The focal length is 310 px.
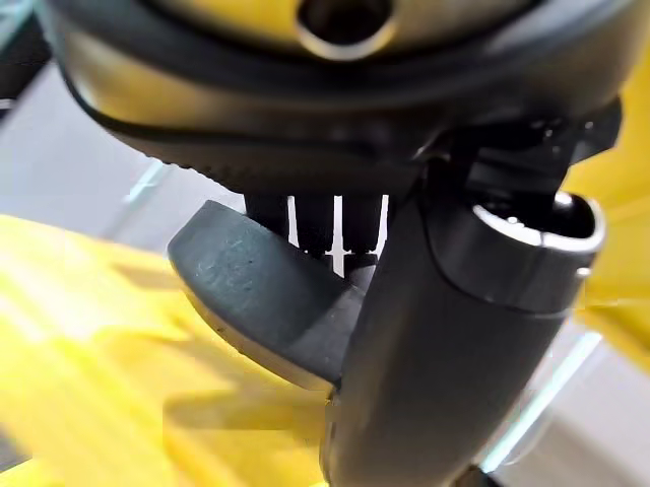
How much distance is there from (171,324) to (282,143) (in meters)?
0.209

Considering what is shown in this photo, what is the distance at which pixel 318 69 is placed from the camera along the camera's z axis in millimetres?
44

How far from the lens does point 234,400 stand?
0.185 m

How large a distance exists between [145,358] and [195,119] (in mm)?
178

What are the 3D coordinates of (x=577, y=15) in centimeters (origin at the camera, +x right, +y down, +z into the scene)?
(3.1, -3.1, 3.9)

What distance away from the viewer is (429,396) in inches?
2.58

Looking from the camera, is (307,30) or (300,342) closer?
(307,30)

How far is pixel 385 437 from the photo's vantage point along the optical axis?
73mm

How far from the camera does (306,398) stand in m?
0.229

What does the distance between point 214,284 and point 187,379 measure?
0.408ft

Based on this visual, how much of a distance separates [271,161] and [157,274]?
0.267 m

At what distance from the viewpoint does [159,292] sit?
0.810 feet

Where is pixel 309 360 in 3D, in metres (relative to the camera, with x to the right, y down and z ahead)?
(-0.008, 0.028, 0.082)

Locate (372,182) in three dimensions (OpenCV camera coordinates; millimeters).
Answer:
(7, -16, 67)

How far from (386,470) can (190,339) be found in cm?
17.8

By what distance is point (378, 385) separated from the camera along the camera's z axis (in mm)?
69

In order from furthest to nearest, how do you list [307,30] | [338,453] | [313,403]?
1. [313,403]
2. [338,453]
3. [307,30]

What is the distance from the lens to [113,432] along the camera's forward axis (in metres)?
0.144

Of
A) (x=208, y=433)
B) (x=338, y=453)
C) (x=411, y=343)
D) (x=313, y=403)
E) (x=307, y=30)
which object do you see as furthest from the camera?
(x=313, y=403)

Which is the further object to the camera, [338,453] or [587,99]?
[338,453]

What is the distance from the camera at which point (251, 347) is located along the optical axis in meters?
0.084

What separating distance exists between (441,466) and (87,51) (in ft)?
0.345

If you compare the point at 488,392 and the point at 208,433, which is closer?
the point at 488,392
